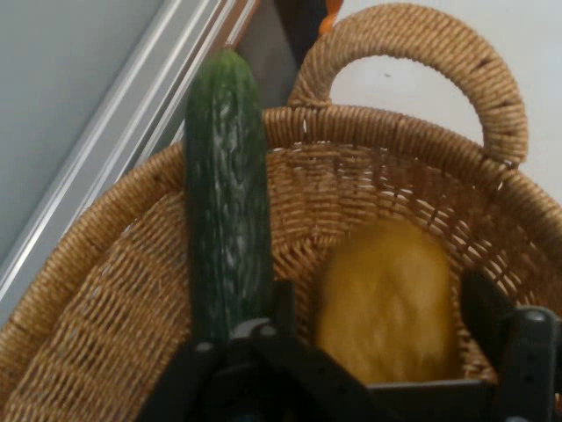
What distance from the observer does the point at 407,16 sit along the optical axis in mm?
217

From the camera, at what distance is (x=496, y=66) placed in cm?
20.7

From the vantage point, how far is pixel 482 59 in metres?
0.21

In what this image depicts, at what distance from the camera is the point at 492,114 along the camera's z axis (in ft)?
0.69

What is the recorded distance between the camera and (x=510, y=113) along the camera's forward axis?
209 millimetres
